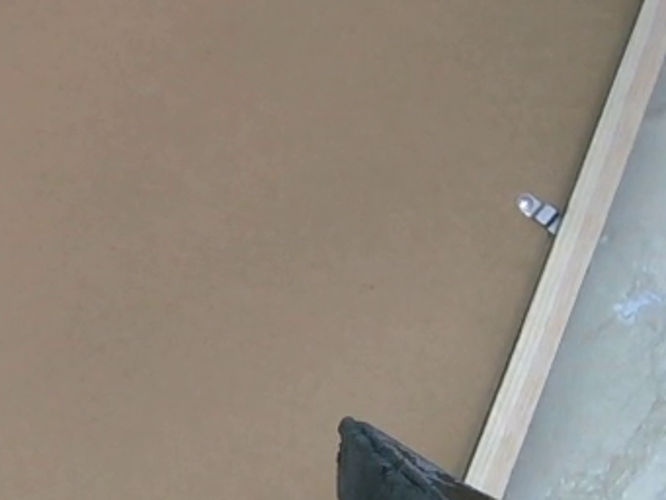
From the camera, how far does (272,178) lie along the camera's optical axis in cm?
37.3

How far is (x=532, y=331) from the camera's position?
358 millimetres

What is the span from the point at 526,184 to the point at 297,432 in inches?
5.47

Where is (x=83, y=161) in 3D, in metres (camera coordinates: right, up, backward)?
(-0.113, 0.040, -0.372)

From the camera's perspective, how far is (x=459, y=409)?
35.1 centimetres

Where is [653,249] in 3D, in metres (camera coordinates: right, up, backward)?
(0.126, 0.000, -0.375)

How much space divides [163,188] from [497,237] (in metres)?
0.142

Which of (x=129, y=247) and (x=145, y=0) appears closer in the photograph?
(x=129, y=247)

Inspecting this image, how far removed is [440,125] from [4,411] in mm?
223

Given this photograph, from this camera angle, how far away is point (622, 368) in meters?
0.363

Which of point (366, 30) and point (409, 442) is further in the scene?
point (366, 30)

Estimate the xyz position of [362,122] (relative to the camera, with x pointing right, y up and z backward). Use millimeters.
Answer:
(10, 55, -380)

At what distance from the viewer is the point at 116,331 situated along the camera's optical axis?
0.354 m

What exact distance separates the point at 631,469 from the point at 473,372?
0.230 feet

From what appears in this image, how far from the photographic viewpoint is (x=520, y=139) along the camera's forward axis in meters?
0.378

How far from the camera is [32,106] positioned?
37.8 centimetres

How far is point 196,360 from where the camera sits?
352 millimetres

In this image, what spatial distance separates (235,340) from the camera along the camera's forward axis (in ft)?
1.164

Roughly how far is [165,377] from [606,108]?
0.212m

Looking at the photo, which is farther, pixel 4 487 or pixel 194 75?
pixel 194 75

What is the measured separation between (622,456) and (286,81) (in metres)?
0.206
